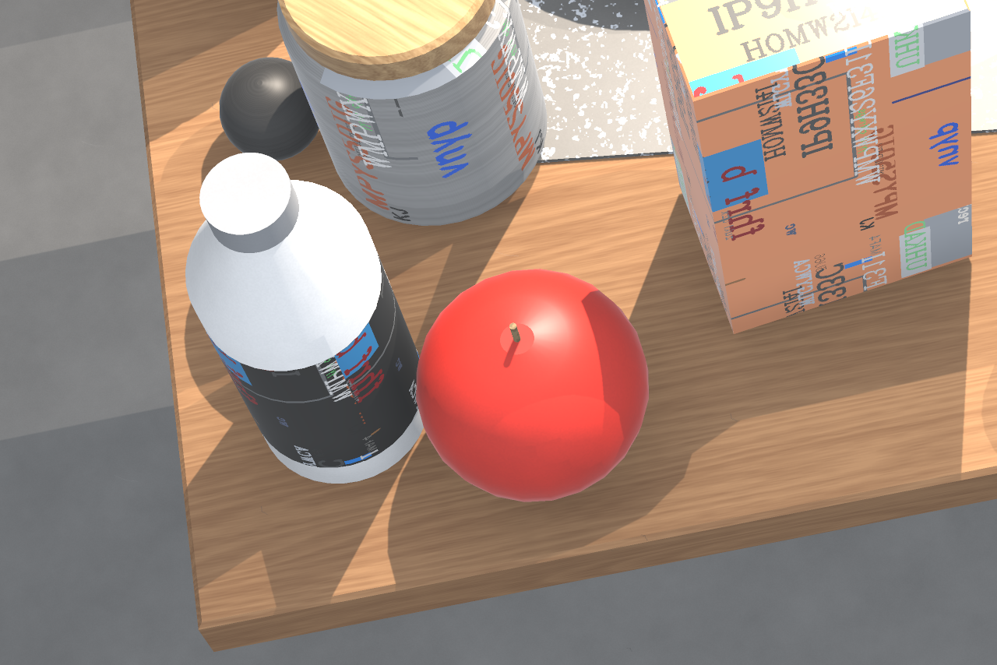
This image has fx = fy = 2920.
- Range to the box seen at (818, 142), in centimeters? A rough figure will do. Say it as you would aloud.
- Ninety-six centimetres.
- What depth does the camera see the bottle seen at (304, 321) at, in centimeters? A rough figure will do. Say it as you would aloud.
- Ninety-six centimetres.
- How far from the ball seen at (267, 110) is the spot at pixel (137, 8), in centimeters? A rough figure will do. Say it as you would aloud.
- Ten centimetres.
